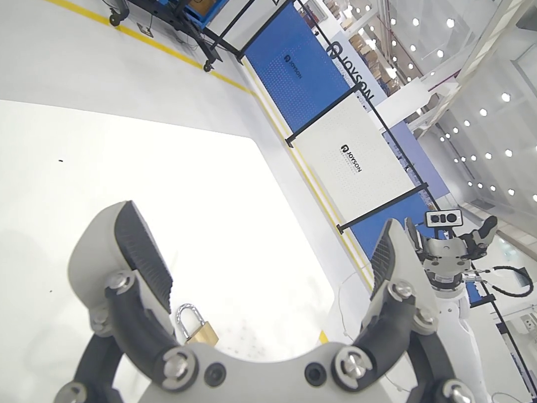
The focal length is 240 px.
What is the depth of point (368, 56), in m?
6.150
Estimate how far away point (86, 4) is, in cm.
153.3
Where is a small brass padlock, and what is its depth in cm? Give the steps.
Location: (204, 335)
Endpoints: (183, 334), (204, 321)
Span in pixels = sqrt((204 - 183)**2 + (334 - 321)**2) = 25 px
True span ~ 3.5 cm
Distance = focal length * true span / span in pixels = 240 * 3.5 / 25 = 33.6 cm
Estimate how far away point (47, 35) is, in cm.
118.2
